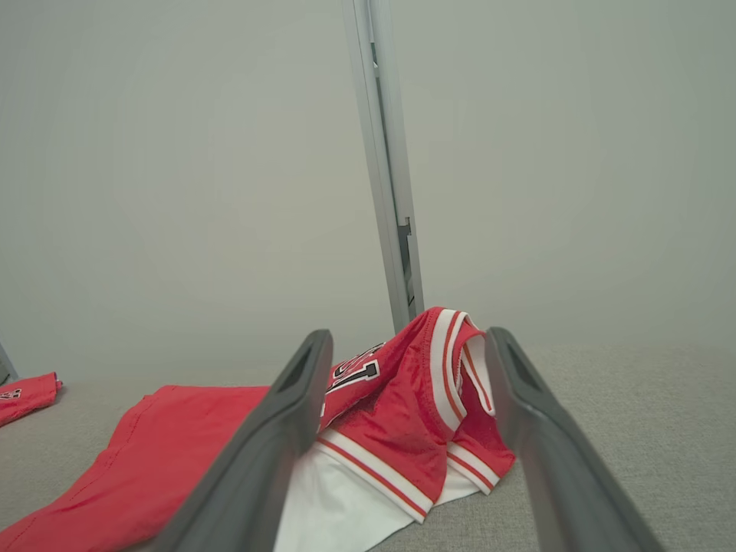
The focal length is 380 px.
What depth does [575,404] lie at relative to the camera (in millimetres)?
316

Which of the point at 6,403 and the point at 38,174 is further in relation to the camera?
the point at 38,174

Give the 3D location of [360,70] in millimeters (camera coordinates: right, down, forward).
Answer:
(-10, -337, 649)

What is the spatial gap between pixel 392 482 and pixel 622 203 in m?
0.633

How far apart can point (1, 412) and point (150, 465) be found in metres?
0.312

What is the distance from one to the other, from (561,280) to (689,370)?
0.350 metres

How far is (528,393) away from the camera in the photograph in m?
0.076

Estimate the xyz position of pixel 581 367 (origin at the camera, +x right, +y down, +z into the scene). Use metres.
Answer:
(0.229, 0.098, 0.379)

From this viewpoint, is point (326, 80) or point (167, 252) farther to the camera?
point (167, 252)

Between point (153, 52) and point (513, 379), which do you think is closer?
point (513, 379)

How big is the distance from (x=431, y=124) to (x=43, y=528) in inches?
26.53

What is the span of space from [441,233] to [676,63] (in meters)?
0.448

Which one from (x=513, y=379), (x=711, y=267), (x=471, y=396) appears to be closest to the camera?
(x=513, y=379)

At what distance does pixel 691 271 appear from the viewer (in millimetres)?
630

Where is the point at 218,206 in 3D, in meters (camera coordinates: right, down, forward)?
(-0.280, -0.129, 0.751)

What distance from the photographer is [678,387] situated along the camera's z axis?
0.319 meters

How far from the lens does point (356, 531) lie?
0.220 m

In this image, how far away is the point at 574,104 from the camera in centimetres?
60.1

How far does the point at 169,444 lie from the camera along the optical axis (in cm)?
34.5

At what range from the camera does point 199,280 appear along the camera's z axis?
803 millimetres

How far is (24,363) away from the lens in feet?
3.114

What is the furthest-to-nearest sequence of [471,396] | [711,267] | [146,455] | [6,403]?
1. [711,267]
2. [6,403]
3. [146,455]
4. [471,396]

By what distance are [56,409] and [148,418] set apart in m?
0.207
